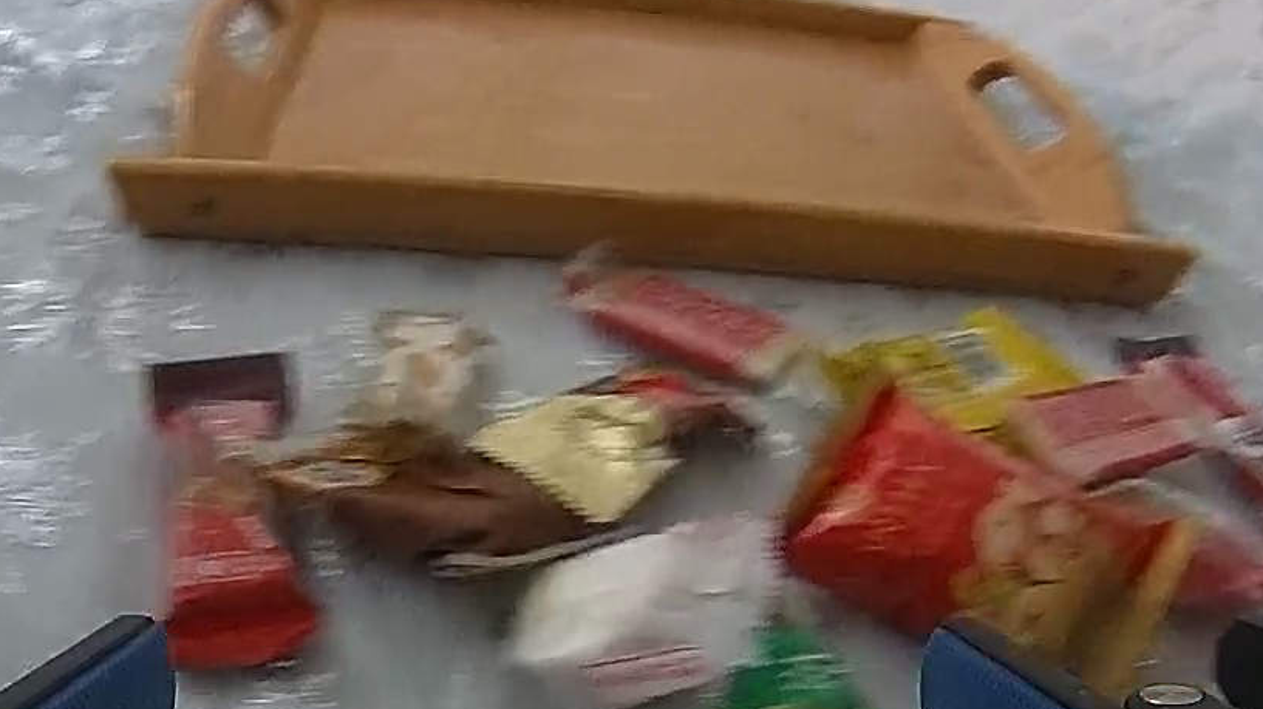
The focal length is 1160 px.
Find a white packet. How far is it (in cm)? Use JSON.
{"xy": [642, 614], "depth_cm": 21.0}
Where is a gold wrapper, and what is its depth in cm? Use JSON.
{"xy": [586, 445], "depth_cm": 26.9}
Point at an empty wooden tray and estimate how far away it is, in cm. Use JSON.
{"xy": [189, 192], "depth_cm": 34.6}
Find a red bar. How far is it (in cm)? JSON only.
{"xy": [228, 566], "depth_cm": 22.5}
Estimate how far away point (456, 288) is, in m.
0.34
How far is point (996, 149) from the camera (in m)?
0.47
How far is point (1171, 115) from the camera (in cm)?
55.2
